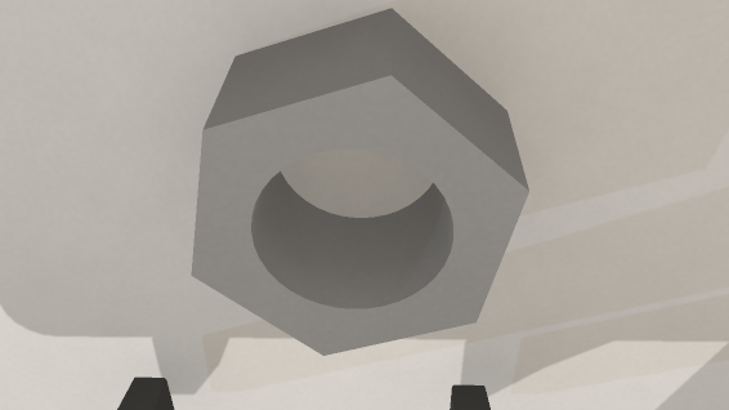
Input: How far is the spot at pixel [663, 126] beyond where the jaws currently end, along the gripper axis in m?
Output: 0.007 m
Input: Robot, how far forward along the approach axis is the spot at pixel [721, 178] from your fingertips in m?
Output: 0.007 m
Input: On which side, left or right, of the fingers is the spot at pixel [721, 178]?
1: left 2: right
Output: 2
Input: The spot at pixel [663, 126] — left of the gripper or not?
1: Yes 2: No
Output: 2
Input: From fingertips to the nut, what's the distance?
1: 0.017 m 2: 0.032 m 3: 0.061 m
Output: 2
